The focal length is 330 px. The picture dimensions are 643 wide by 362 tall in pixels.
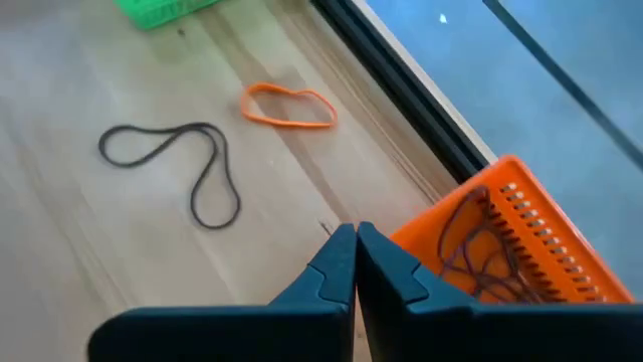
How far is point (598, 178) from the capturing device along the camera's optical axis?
1221 mm

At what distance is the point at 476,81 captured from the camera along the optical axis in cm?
129.0

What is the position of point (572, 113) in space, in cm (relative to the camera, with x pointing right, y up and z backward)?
(97.9, 26.9, -129.6)

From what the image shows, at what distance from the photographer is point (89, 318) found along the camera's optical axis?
195 millimetres

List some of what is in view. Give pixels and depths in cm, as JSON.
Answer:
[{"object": "orange basket", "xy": [522, 246], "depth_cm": 23.1}]

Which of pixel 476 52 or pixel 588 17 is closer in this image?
pixel 476 52

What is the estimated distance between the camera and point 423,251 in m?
0.231

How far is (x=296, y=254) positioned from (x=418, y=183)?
10.7 centimetres

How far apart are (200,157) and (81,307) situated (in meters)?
0.117

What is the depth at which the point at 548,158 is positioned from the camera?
4.000 feet

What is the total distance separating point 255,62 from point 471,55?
51.55 inches

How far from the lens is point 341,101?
0.265m

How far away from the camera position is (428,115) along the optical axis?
25.2 cm

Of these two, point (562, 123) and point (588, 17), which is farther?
point (588, 17)

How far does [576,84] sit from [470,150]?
148.0cm

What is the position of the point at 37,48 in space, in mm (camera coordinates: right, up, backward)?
(-219, 99, -243)

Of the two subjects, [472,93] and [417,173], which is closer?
[417,173]

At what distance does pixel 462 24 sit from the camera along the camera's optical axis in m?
1.365
